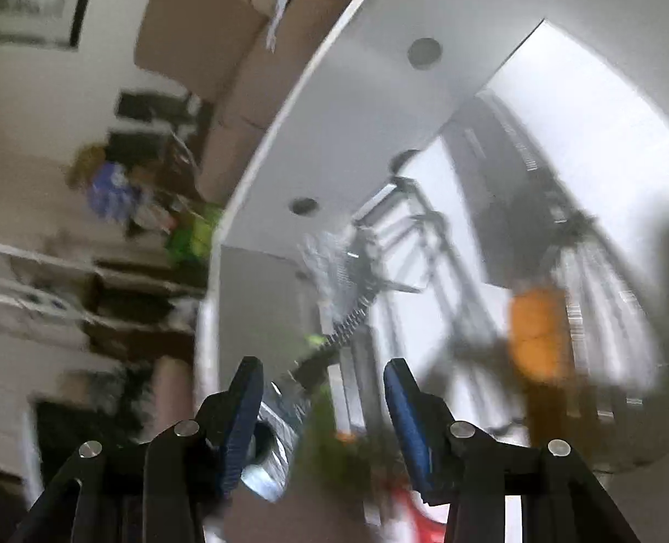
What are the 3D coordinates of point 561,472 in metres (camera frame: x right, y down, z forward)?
(0.054, 0.047, 0.055)

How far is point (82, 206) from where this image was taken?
1.641m

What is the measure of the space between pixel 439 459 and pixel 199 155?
1.355 metres

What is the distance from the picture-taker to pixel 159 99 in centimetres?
140.6

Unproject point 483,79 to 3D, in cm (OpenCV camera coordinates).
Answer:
(9.9, -12.6, 18.0)

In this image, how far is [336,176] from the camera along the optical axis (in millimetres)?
247

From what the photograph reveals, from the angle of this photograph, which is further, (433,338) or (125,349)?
(125,349)

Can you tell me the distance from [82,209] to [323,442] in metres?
2.141

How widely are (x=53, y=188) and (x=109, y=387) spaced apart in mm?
1444

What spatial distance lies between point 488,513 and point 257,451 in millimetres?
100

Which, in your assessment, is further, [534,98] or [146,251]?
[146,251]

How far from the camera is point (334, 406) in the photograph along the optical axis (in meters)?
0.245

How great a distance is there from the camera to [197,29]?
989 mm

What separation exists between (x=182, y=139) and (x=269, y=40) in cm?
56.9

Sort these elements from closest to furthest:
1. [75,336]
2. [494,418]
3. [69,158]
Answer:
[494,418] → [75,336] → [69,158]

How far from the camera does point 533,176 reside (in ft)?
0.481

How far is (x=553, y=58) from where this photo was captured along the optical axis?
0.451ft

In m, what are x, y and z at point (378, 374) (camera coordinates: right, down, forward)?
(0.031, 0.071, 0.226)

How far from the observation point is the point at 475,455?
66 millimetres

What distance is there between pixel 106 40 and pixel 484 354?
6.041 ft

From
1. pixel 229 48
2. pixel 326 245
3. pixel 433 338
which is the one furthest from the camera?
pixel 229 48

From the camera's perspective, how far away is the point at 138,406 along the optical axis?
1011mm

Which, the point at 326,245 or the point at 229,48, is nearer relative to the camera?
the point at 326,245
